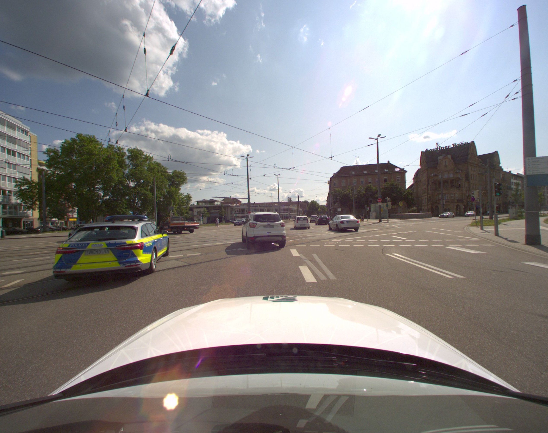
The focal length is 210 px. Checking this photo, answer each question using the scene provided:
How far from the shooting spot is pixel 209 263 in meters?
6.78

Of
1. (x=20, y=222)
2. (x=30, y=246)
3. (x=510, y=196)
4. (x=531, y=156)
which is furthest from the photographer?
(x=20, y=222)

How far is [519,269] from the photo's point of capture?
5.47m

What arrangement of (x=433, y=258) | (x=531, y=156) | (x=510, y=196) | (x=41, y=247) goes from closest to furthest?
(x=433, y=258) < (x=531, y=156) < (x=41, y=247) < (x=510, y=196)

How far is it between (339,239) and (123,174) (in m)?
54.9

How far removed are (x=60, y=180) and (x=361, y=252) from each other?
55.3 metres

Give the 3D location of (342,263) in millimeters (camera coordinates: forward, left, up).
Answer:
(6422, -2128, -1424)

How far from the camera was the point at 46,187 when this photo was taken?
40660mm

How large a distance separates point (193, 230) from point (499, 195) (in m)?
25.8

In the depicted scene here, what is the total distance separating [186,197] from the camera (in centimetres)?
6550

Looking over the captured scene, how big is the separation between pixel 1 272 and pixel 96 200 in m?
46.9

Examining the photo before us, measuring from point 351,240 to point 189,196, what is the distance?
2464 inches

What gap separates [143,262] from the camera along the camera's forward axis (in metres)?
5.01

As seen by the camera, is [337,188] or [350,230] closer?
[350,230]

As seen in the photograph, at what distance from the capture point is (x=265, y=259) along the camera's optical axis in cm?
709

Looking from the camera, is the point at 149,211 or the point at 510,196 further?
the point at 149,211

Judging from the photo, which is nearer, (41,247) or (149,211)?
(41,247)

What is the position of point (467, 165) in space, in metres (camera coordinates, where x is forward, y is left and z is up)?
(74.68, -70.02, 18.14)

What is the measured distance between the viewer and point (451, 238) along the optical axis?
11.8 m

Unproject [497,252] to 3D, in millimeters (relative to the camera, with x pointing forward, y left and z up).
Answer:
(7794, -8441, -1335)

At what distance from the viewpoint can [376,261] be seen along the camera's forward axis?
21.8 feet

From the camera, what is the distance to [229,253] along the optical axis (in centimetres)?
853

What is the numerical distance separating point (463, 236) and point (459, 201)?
72966mm
